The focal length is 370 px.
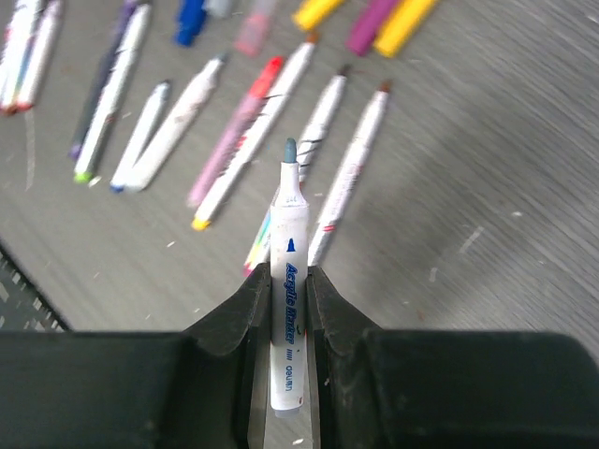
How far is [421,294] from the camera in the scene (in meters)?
0.203

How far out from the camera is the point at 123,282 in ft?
0.904

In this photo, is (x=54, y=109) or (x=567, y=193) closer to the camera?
(x=567, y=193)

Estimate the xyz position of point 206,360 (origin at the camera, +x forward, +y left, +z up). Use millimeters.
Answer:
(43, 10, -16)

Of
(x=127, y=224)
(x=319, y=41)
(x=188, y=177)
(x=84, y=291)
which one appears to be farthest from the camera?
(x=84, y=291)

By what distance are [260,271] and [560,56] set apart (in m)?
0.168

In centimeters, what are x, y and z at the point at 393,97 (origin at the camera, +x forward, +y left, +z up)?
(19.4, -5.3, 7.0)

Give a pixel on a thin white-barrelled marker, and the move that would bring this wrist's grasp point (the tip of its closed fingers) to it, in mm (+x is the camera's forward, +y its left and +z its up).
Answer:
[288, 210], offset (-34, 0, 23)

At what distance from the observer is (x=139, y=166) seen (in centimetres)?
24.6

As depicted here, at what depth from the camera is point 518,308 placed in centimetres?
18.7

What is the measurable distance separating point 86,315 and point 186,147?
0.166 m

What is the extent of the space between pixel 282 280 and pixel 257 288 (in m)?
0.014

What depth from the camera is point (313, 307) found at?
0.098 meters

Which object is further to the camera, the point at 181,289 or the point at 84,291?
the point at 84,291

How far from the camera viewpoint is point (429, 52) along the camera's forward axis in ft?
0.609

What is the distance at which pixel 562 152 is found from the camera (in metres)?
0.172

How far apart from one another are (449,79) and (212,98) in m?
0.137

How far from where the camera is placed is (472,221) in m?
0.189
